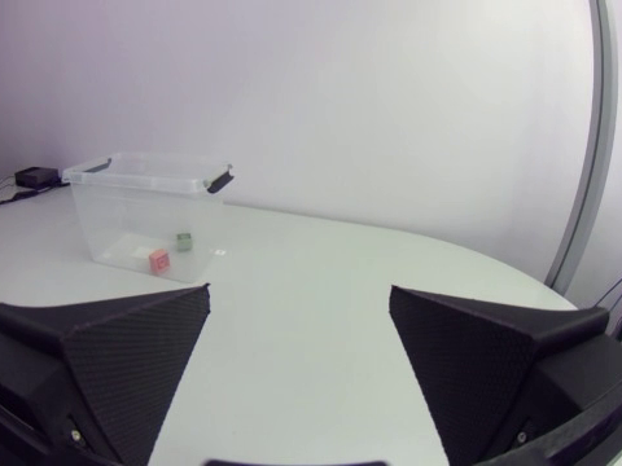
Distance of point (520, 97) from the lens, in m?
Estimated at 0.555 m.
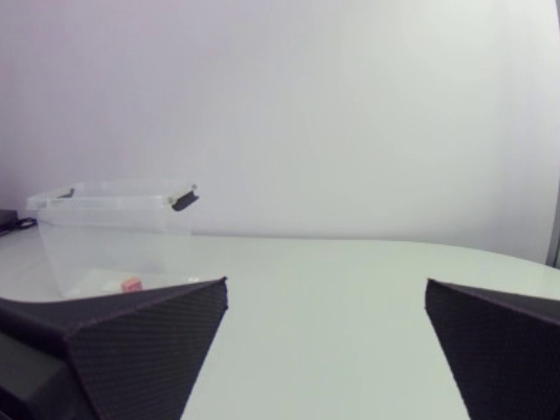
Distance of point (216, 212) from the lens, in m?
Estimated at 0.832 m.
